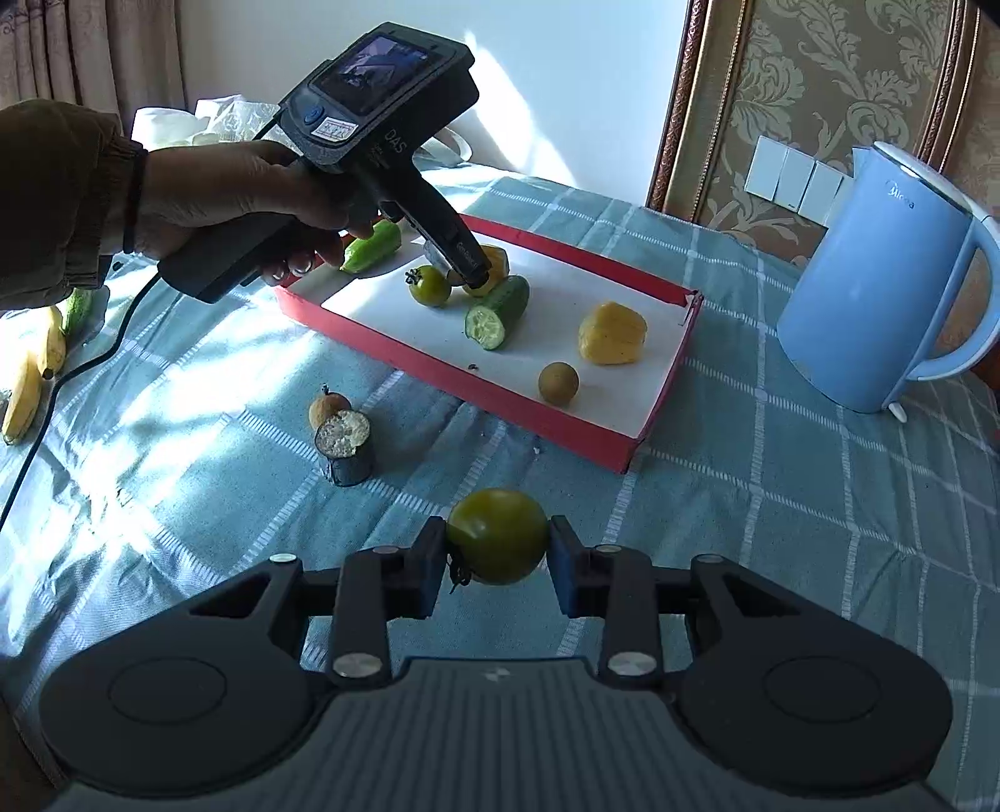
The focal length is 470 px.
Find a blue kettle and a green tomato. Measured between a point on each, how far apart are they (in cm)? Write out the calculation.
Blue kettle: pixel (875, 281), depth ~ 28.0 cm
Green tomato: pixel (498, 536), depth ~ 12.8 cm
Gap in the image plane ~ 34.6 cm
Depth gap = 28.0 - 12.8 = 15.2 cm
Total distance = sqrt(gap in the image plane**2 + depth gap**2) = sqrt(34.6**2 + 15.2**2) = 37.8 cm
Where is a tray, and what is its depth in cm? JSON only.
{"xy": [562, 430], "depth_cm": 28.4}
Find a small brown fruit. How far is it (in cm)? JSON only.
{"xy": [325, 406], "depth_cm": 28.1}
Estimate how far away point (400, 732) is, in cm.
4.4
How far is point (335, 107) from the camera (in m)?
0.18
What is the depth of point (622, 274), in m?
0.39
